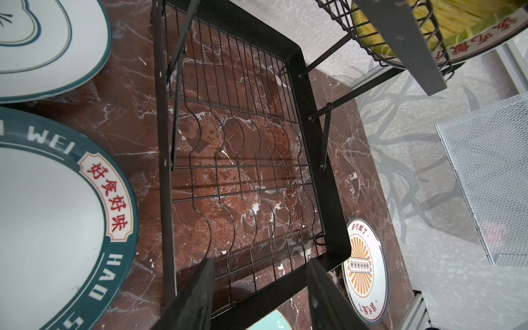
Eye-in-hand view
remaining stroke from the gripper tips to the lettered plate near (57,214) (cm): 6.6
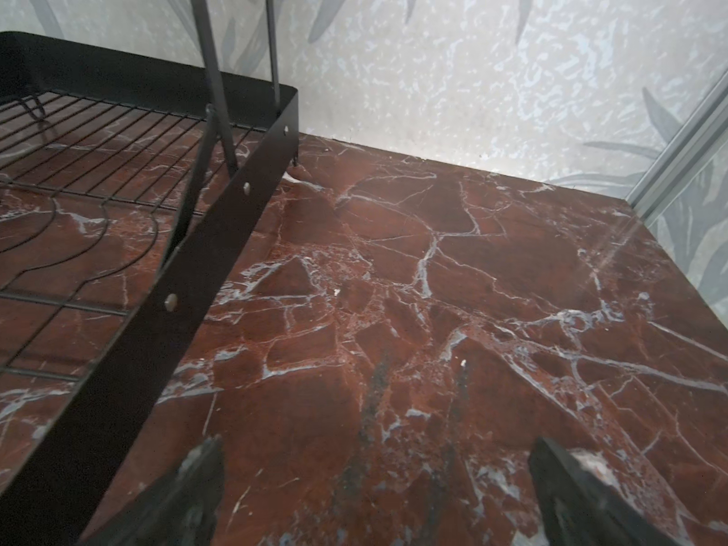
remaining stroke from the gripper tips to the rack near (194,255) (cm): 8.5
